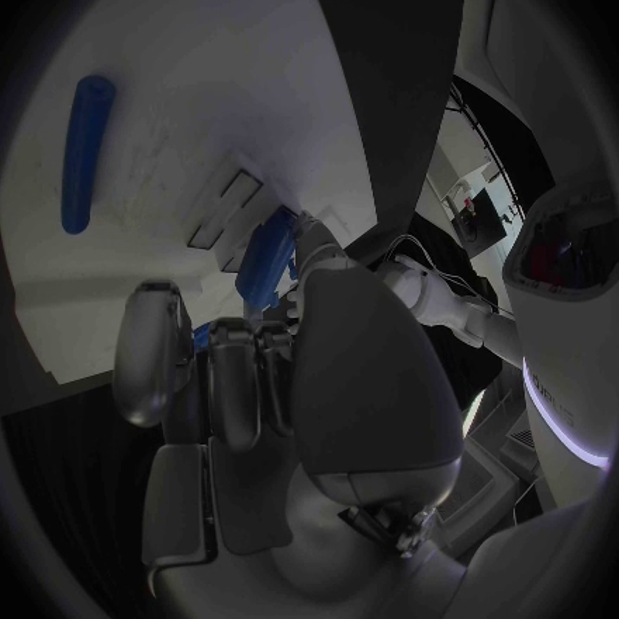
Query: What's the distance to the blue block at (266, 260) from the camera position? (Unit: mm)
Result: about 123 millimetres
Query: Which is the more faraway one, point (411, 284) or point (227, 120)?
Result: point (411, 284)
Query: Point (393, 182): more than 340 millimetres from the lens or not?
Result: no
